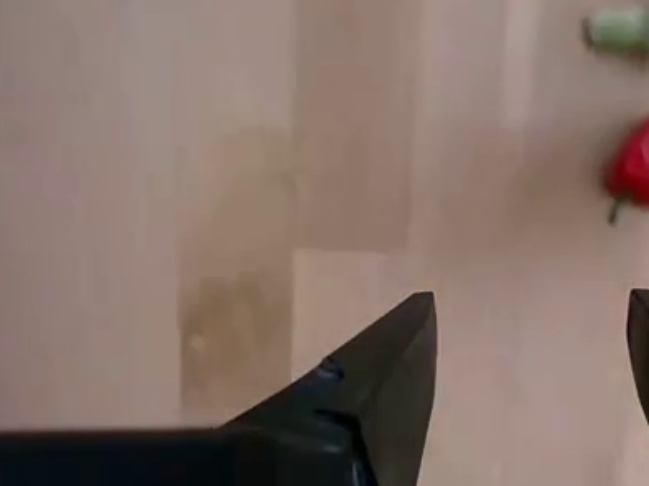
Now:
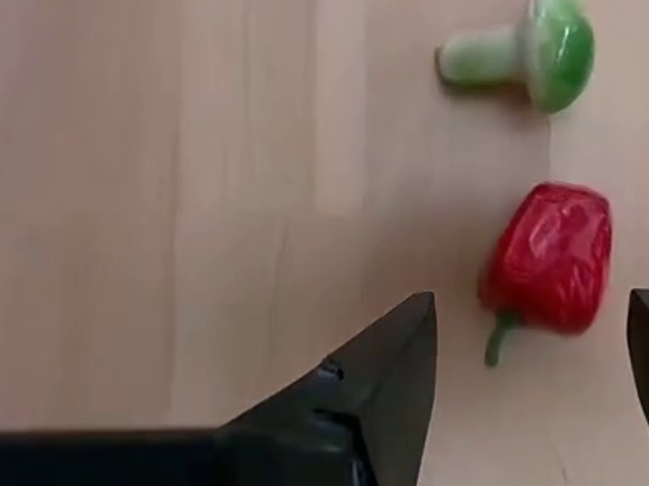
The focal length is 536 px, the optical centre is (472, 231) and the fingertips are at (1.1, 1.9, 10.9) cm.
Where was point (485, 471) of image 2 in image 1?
[601, 290]
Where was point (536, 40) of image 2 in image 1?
out of view
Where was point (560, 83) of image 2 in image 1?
out of view
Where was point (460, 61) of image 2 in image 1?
[604, 31]
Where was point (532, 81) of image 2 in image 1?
out of view
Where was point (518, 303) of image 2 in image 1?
[632, 189]
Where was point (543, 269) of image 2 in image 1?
out of view
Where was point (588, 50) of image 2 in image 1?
out of view
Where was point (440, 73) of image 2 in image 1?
[588, 35]
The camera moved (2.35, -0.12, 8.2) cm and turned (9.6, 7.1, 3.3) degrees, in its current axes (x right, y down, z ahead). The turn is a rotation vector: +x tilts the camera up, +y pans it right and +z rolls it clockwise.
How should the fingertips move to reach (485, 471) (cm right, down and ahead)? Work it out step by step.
Match in image 1: (601, 290)
Lens distortion: small
With the camera's turn undone = (601, 290) rotated by (-9.6, -7.1, -3.3) degrees = (541, 375)
Disparity in y = 375 − 471 = -96 px
Pixels from centre = 375 − 231 = 144 px
Depth = (focal length × move down − pixels from centre × move ahead) ÷ disparity = (536 × (-0.12) − 144 × 8.2) ÷ (-96) = (-64.32 − 1180.8) ÷ (-96) = -1245.12 ÷ (-96) = 13.0 cm
Right of the camera = (x − centre x) × depth ÷ focal length = (485 − 472) × 13.0 ÷ 536 = 0.3 cm
Down from the camera = (y − centre y) × depth ÷ focal length = (471 − 231) × 13.0 ÷ 536 = 5.8 cm
From the fingertips = (right, down, depth) − fingertips = (0.3, 5.8, 13.0) − (1.1, 1.9, 10.9) = (-0.8, 3.9, 2.1) cm
Is that point where the fingertips would close? no
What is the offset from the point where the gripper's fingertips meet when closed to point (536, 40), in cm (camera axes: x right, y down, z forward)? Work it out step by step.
Match in image 1: out of view, so can't triangulate
Estimated depth ≈ 11.6 cm
Right of the camera = (x − centre x) × depth ÷ focal length = (536 − 472) × 11.6 ÷ 536 = 1.4 cm
Down from the camera = (y − centre y) × depth ÷ focal length = (40 − 231) × 11.6 ÷ 536 = -4.1 cm
From the fingertips = (right, down, depth) − fingertips = (1.4, -4.1, 11.6) − (1.1, 1.9, 10.9) = (0.3, -6.0, 0.7) cm
Is that point where the fingertips would close? no
